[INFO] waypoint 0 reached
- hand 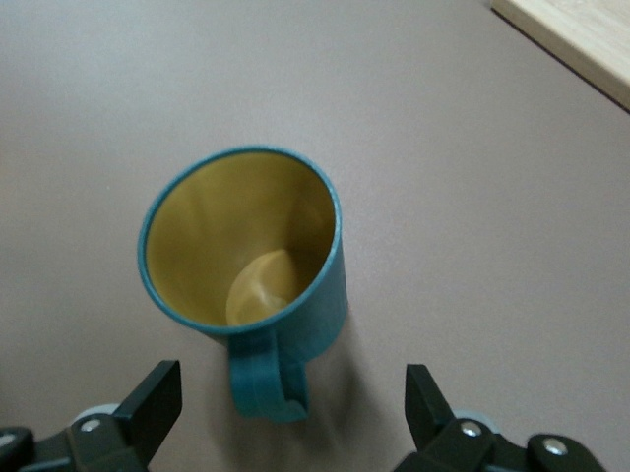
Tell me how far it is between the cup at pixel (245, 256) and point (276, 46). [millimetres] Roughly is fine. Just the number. 223
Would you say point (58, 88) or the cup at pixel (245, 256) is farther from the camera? point (58, 88)
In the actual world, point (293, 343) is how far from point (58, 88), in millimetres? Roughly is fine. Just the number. 362
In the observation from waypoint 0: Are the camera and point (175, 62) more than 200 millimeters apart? yes
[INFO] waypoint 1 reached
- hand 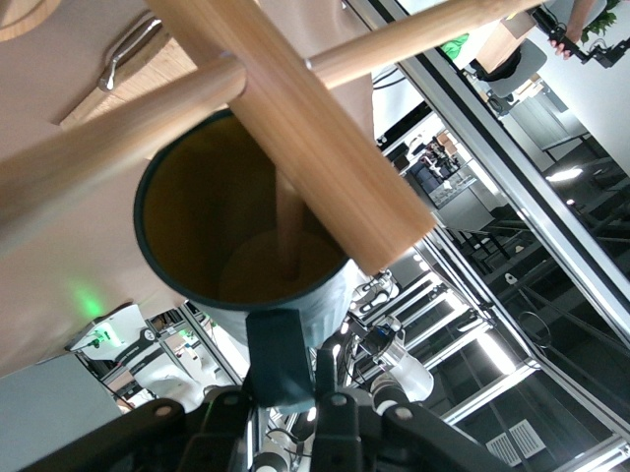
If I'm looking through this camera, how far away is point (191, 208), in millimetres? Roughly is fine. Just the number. 165
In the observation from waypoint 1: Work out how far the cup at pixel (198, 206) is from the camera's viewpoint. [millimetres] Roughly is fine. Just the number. 169
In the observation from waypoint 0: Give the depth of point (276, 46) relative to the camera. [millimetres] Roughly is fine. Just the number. 351
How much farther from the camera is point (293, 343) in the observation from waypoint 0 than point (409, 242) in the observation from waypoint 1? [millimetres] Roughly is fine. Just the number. 65
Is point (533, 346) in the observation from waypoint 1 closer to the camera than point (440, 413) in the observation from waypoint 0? no
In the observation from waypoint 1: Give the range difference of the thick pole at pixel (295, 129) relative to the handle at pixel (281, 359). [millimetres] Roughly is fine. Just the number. -21
